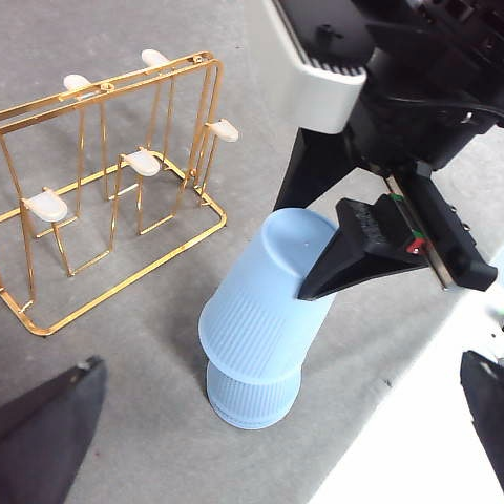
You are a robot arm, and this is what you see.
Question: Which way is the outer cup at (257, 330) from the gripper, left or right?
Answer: left

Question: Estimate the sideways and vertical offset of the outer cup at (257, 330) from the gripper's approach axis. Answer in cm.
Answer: left by 1.9 cm, down by 8.5 cm

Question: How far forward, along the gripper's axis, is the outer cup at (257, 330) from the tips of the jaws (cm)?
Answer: about 16.7 cm

